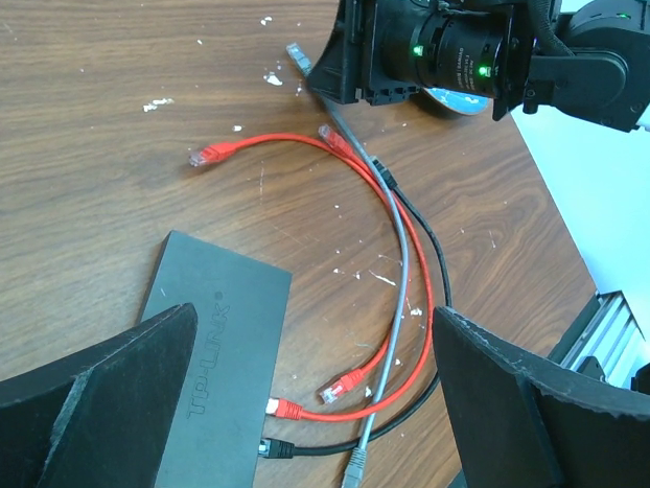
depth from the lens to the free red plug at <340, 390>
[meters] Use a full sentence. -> From where the picture was taken, the free red plug at <340, 390> is about 0.340 metres away.
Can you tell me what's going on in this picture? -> A robot gripper is over a worn wooden table with a dark TP-Link box and several red, grey and black network cables, while another robotic arm reaches in from the top.
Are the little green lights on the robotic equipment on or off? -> The green lights are on.
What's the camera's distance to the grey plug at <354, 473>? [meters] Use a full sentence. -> From where the picture was taken, the grey plug at <354, 473> is about 0.321 metres away.
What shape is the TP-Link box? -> Flat and rectangular
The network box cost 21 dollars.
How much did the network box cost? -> The network box cost 21 dollars.
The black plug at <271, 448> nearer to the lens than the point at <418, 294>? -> Yes
